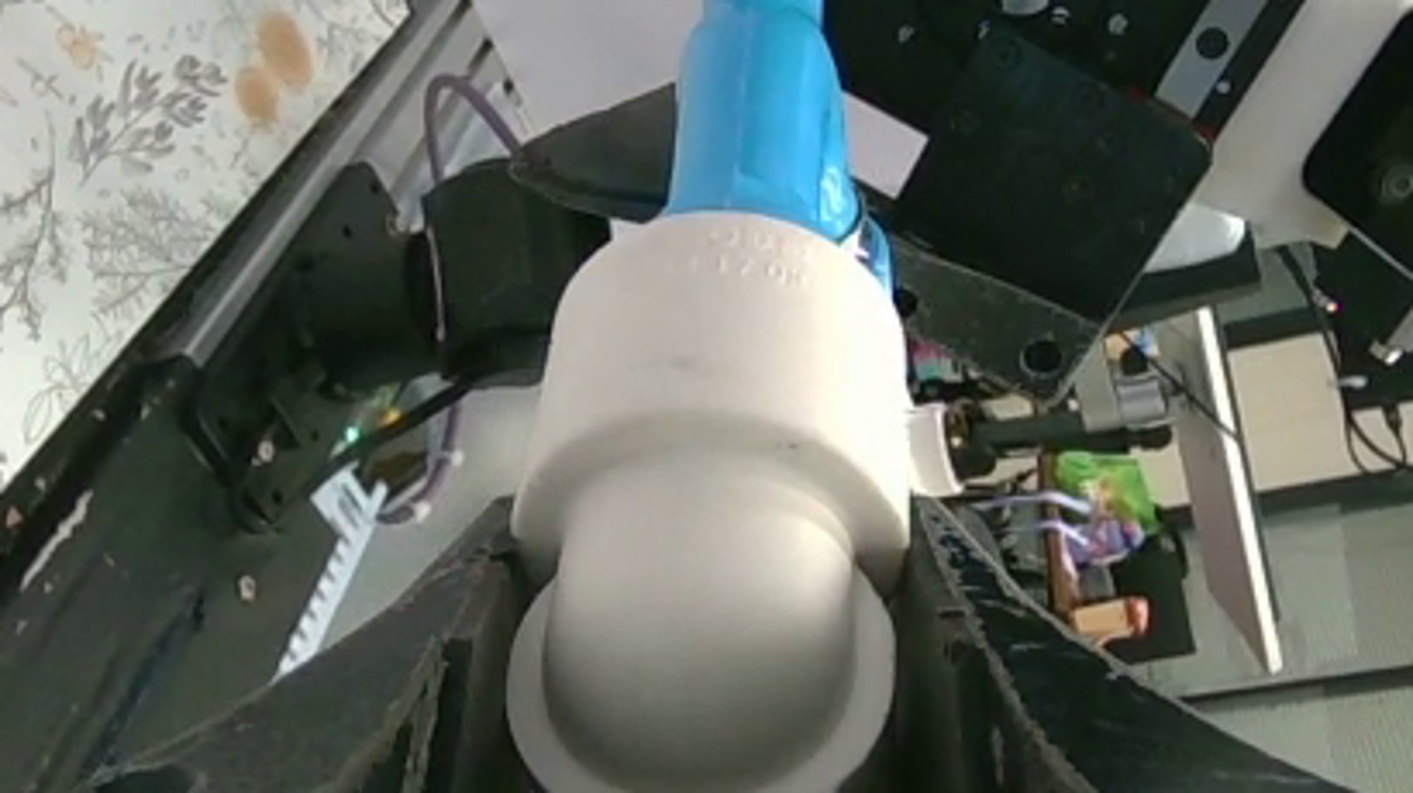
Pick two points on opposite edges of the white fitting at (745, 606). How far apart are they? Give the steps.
Real size ≈ 2.9 cm
Edge pixels: (539, 599), (883, 612)
Size in pixels = √((883 - 539)² + (612 - 599)²) = 344 px
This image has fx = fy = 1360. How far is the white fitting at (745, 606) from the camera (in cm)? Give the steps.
Depth = focal length × real size / size in pixels = 1360 × 2.9 / 344 = 11.5 cm
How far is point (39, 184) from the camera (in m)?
0.473
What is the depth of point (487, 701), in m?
0.094
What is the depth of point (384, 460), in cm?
63.4
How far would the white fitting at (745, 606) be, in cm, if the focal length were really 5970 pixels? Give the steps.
Depth = focal length × real size / size in pixels = 5970 × 2.9 / 344 = 50.3 cm
